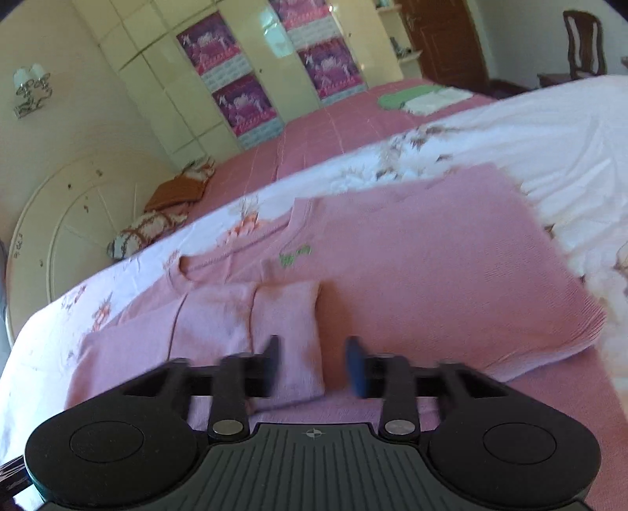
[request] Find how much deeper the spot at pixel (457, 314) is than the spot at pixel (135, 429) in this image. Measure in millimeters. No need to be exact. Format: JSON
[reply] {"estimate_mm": 109}
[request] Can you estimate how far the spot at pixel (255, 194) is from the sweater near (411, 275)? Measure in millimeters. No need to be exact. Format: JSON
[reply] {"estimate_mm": 274}
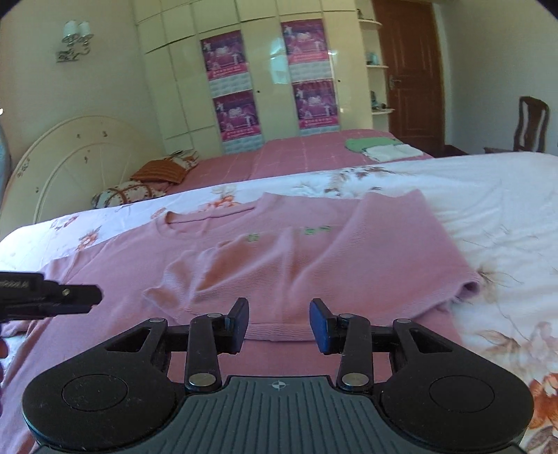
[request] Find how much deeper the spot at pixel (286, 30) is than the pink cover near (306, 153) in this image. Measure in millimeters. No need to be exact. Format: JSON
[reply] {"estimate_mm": 334}
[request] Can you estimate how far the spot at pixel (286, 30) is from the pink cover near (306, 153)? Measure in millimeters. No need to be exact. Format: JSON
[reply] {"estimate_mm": 1405}
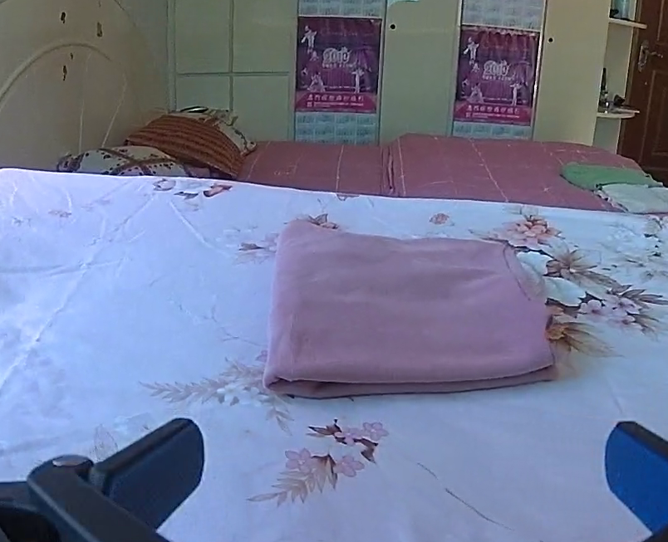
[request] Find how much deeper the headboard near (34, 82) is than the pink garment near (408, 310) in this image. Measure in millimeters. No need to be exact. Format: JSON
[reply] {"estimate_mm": 895}
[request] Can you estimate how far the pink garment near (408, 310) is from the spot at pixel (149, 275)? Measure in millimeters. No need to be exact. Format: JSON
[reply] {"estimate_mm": 292}
